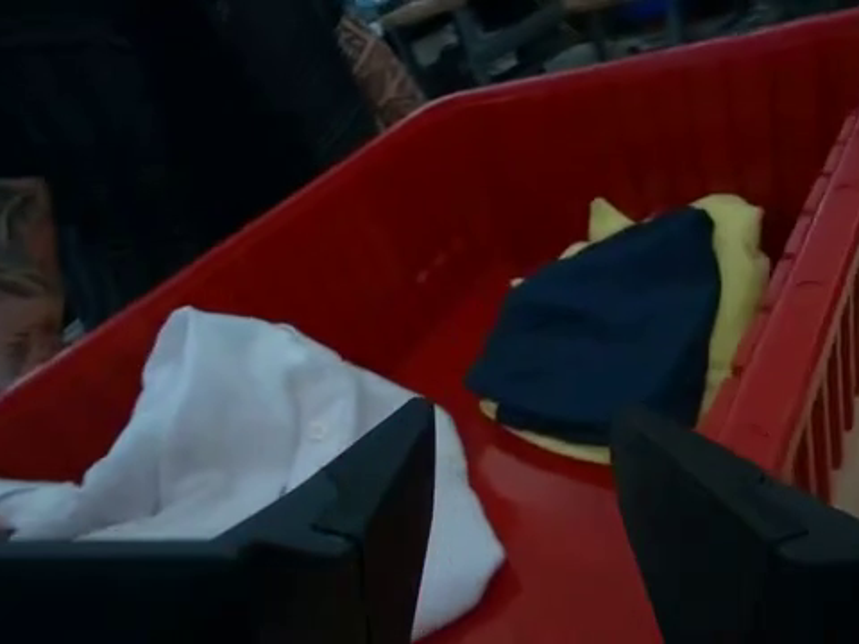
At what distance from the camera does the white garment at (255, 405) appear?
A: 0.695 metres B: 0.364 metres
B
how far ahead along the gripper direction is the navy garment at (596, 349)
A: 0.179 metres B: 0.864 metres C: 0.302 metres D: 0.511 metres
C
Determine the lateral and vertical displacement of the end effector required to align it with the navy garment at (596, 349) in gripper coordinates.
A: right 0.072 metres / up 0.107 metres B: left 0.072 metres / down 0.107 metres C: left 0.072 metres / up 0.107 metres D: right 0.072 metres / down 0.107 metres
D
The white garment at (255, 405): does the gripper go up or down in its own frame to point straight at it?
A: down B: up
A
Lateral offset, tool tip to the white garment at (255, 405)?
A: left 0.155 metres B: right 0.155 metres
A
